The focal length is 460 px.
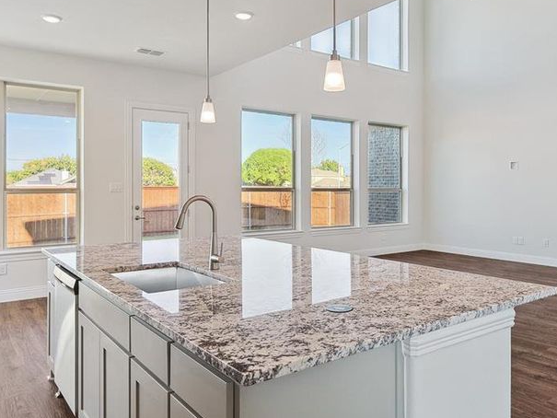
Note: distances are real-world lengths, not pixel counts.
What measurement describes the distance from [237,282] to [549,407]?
6.32 ft

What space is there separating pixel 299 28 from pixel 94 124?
274cm

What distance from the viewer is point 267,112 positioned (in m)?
6.89

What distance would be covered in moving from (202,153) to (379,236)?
354cm

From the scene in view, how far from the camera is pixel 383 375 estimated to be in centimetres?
135

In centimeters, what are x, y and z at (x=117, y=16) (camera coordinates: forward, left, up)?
(397, 137, 165)

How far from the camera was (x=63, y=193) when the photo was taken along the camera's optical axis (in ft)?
18.1

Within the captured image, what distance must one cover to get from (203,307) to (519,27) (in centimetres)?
751

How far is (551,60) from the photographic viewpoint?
6.61 metres

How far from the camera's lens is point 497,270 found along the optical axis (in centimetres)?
641

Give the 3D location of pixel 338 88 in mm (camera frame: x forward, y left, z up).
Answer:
(2212, -294, 587)

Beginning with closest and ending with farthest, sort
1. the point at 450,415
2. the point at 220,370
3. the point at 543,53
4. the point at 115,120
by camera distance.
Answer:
the point at 220,370 < the point at 450,415 < the point at 115,120 < the point at 543,53

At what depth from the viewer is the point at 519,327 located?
392 cm

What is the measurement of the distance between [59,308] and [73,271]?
0.46 meters

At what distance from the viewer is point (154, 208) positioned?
5924 millimetres

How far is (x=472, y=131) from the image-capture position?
25.5ft

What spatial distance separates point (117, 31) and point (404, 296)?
3.92 metres

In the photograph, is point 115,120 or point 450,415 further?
point 115,120

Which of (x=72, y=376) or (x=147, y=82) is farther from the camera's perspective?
(x=147, y=82)

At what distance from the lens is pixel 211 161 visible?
6268 millimetres

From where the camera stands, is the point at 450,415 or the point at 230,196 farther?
the point at 230,196

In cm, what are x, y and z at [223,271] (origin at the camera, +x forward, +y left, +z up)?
(218, 25, -29)

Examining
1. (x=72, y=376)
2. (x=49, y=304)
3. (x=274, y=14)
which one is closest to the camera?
(x=72, y=376)
